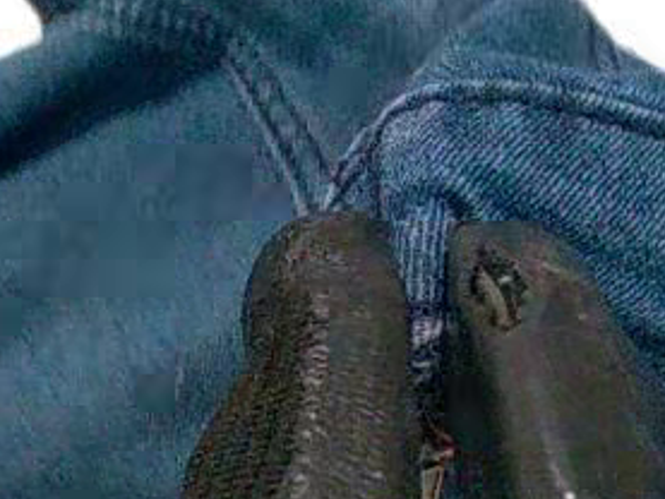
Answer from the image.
Q: Next, the distance between the spot at pixel (375, 53) and the spot at pixel (20, 236). Give it in cm. Digits only.
A: 7.7
Q: Find which of the spot at pixel (373, 433) and the spot at pixel (625, 32) lies farther from the camera.
A: spot at pixel (625, 32)
Q: i need the depth for the spot at pixel (433, 346)
Give it in cm. Digits only.
A: 9.3
Q: So is the spot at pixel (20, 236) further from the camera than 26 cm, would you say? Return a boolean.
A: false
Q: Depth-wise, which is further back, the spot at pixel (390, 13) or the spot at pixel (608, 111)?
A: spot at pixel (390, 13)
